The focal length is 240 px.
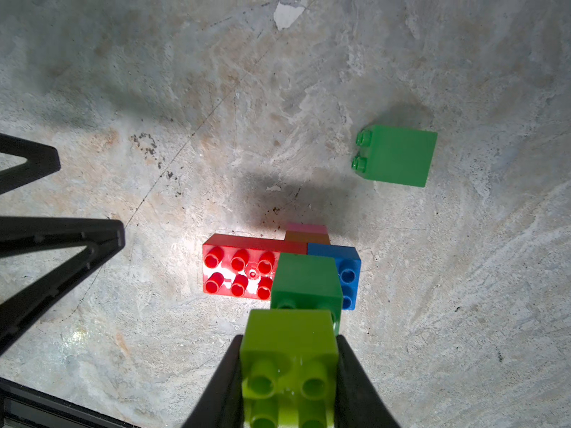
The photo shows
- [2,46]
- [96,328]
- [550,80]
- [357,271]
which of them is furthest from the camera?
[96,328]

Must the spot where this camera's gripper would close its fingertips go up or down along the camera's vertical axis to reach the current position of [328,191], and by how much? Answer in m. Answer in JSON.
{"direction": "up", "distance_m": 0.067}

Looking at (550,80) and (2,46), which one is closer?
(550,80)

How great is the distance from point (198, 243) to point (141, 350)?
0.126m

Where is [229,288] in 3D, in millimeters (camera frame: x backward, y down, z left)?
(-149, 43, 35)

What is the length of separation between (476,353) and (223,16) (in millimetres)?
327

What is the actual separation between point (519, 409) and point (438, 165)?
0.230 metres

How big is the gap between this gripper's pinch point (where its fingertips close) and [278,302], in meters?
0.017

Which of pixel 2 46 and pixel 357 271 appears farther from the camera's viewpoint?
pixel 2 46

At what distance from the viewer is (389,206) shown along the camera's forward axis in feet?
0.624

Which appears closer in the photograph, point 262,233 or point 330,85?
point 330,85

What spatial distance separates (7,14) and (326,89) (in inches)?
9.65

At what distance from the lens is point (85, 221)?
102mm

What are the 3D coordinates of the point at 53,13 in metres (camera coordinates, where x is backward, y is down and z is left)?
(-0.176, -0.138, 0.172)

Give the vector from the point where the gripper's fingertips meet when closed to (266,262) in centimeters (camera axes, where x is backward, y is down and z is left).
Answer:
(-4.7, -2.3, 1.1)

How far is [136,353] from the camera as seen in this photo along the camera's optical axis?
0.241m

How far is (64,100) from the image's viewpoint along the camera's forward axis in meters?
0.189

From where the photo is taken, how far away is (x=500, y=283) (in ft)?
0.650

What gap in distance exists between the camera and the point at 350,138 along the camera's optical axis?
181 mm

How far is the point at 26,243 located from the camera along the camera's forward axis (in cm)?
8.8

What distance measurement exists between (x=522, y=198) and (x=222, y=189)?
0.757 ft

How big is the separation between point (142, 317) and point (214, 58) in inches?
8.80

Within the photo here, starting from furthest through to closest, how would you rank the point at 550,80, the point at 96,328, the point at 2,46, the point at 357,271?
1. the point at 96,328
2. the point at 2,46
3. the point at 550,80
4. the point at 357,271

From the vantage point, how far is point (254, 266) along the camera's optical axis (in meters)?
0.145

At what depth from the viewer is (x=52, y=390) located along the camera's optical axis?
259 millimetres

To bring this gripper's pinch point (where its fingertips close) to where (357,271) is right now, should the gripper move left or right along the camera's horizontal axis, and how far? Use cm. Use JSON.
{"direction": "right", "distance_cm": 4.2}

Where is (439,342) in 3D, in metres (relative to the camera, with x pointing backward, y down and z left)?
(-0.214, 0.106, -0.136)
